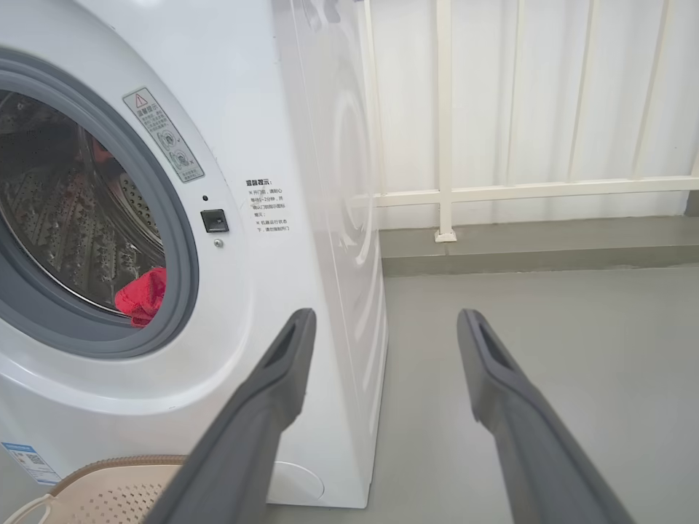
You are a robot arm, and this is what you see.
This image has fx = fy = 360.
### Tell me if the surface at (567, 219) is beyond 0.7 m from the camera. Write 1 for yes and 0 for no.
1

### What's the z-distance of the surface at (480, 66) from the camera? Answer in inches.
40.3 in.

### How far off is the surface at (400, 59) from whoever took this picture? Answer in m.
1.049 m.

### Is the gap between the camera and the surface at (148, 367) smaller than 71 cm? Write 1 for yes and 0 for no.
1

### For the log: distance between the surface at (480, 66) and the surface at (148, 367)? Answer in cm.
108.3 cm.

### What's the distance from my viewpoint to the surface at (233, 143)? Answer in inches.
11.2 in.

